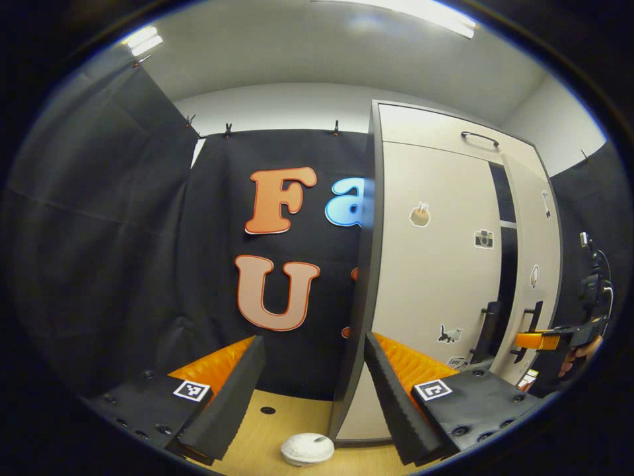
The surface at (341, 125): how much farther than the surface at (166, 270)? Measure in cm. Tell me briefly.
29.8 centimeters farther.
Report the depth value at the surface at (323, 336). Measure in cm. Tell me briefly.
That's 76.2 centimeters.
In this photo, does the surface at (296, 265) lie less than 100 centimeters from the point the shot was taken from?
Yes
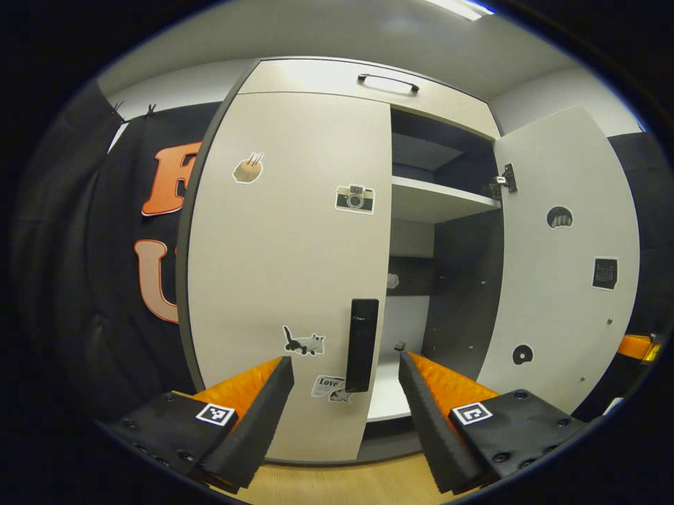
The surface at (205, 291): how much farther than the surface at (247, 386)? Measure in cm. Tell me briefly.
15.6 centimeters farther.
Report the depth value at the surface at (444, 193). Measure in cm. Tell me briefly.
That's 32.9 centimeters.
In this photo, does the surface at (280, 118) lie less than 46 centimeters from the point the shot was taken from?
Yes
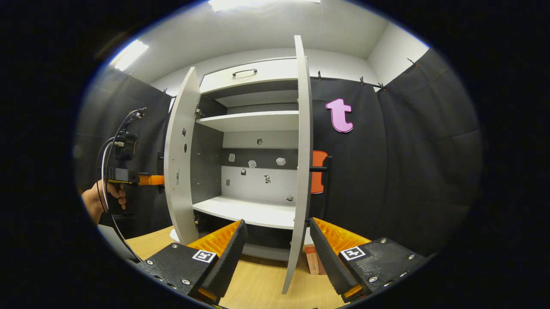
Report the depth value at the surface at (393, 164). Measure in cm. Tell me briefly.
That's 67.2 centimeters.
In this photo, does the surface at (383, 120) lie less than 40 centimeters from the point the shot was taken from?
No
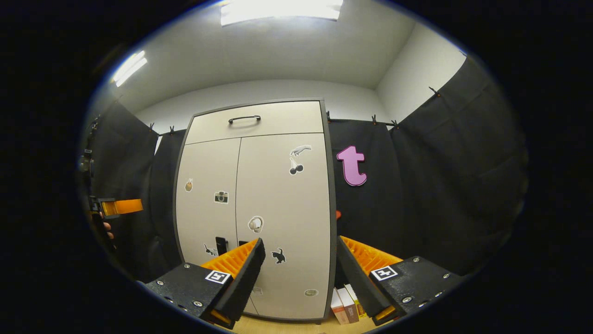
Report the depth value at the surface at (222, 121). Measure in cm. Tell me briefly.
That's 51.5 centimeters.
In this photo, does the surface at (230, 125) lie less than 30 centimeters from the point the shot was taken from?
No
